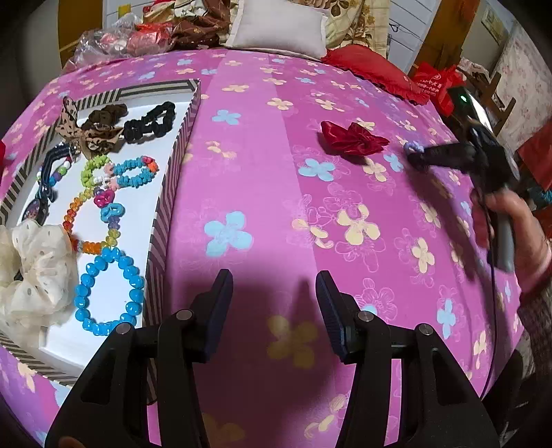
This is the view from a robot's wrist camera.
Question: Tell me: pixel x=130, y=320 or the striped tray near x=165, y=206, which is nearer the camera? Return JSON.
Answer: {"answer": "pixel x=130, y=320"}

Question: what is distance between pixel x=238, y=340 and the striped tray near x=165, y=206
(in cm) Return JSON.
Answer: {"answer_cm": 10.1}

Question: What distance is pixel x=222, y=244 from the camera at, in cm? Return JSON.
Answer: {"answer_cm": 15.2}

Question: Determine whether pixel x=249, y=236 is located at a distance greater than 30 centimetres from the camera. Return JSON.
Answer: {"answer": false}

Question: Judging by depth only, is pixel x=226, y=383 nearer to the viewer than pixel x=436, y=286? Return JSON.
Answer: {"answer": true}

Question: Which has the larger depth value, pixel x=121, y=205 or pixel x=238, y=340? Return JSON.
Answer: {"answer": "pixel x=121, y=205"}

Question: Straight-line distance, pixel x=226, y=383 to pixel x=436, y=286, in cm? Return JSON.
Answer: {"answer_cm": 21.3}

Question: what is distance between pixel x=249, y=236 and pixel x=222, y=244
(in cm) Return JSON.
Answer: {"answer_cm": 2.1}

